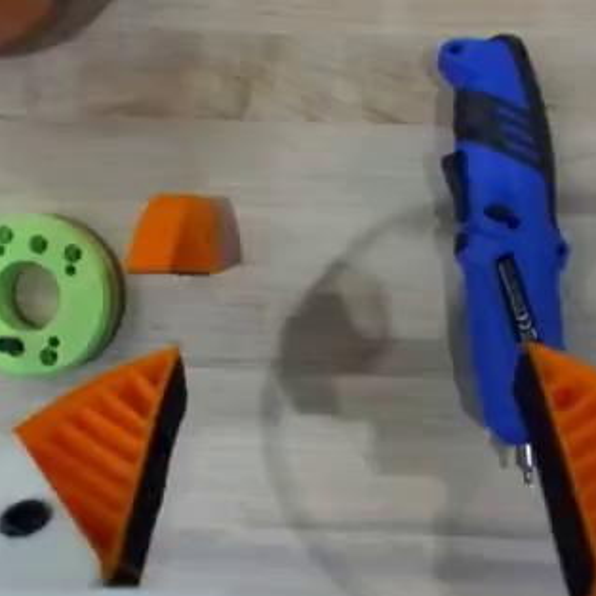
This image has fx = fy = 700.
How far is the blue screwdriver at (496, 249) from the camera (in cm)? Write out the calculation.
Real size ≈ 5.3 cm
Edges: (456, 255), (564, 241)
Size in pixels = √((564 - 456)² + (255 - 241)²) = 109 px
Distance from the camera = focal length · real size / size in pixels = 700 · 5.3 / 109 = 34.0 cm
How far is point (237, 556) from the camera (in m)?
0.40
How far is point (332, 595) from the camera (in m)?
0.40
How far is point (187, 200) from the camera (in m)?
0.34
